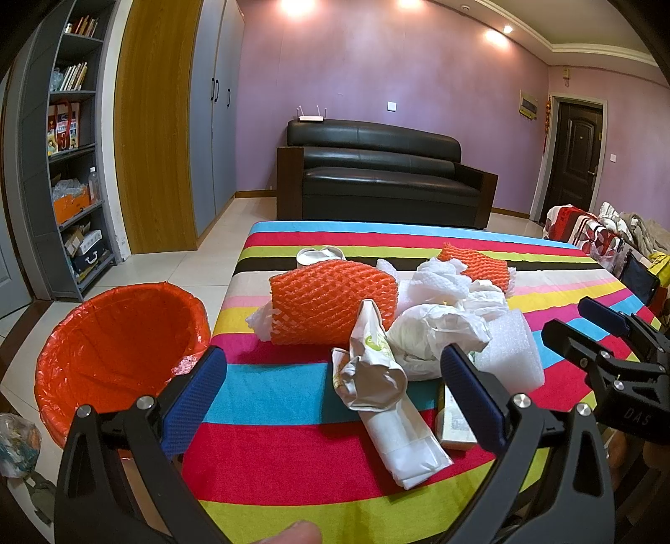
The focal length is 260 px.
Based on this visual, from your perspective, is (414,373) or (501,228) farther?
(501,228)

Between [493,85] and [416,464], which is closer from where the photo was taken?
[416,464]

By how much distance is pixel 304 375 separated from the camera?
221 mm

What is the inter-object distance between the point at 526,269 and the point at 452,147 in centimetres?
229.2

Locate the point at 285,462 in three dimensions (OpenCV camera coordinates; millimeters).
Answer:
(-35, 134, 149)

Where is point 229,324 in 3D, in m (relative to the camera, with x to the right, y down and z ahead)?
(-0.117, 0.054, 0.269)

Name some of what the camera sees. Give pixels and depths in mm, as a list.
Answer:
- striped desk (293, 456): 153 mm
- orange bin (122, 347): 305 mm

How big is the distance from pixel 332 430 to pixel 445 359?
0.123m

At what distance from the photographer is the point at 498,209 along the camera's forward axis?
9.264 feet

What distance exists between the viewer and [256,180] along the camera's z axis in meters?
2.328

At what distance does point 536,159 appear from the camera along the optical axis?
249.7 cm

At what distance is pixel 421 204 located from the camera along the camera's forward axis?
6.095 ft

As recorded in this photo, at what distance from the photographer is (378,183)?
1730 mm

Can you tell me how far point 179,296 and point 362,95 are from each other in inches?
98.28

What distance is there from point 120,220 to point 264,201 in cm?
134.9

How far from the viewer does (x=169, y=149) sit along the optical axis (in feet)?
3.402

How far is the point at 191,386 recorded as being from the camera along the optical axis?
77 mm

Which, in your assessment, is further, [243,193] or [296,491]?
[243,193]
